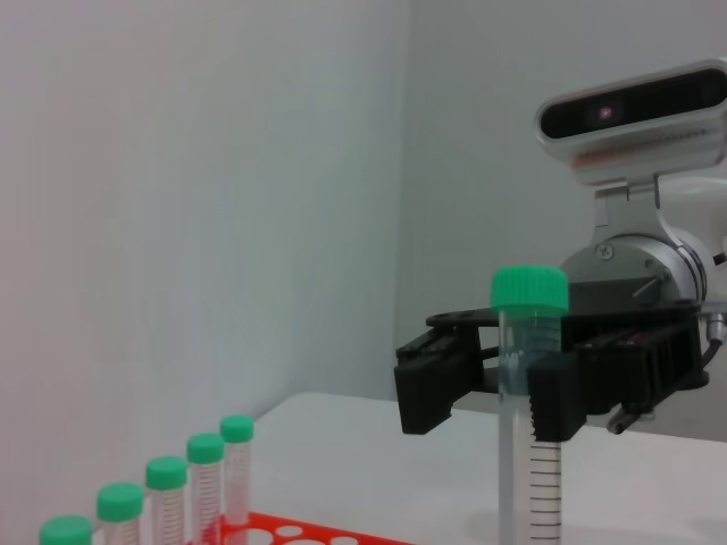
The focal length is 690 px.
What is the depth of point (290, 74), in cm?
75.0
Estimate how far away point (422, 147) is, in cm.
107.5
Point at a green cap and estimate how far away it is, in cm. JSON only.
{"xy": [119, 502], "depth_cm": 33.6}
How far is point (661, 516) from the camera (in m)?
0.589
